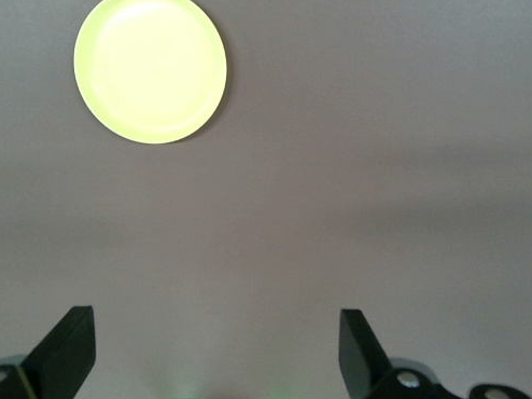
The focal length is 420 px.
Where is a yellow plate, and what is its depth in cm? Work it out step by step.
Position in the image: (150, 52)
Edge pixels: (74, 64), (225, 64)
Apparent span = 225 - 74 = 151 px
Real span ≈ 18.5 cm
Distance = focal length * real span / apparent span = 420 * 18.5 / 151 = 51.5 cm
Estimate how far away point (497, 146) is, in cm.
53.3
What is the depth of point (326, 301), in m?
0.60
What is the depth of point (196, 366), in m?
0.63
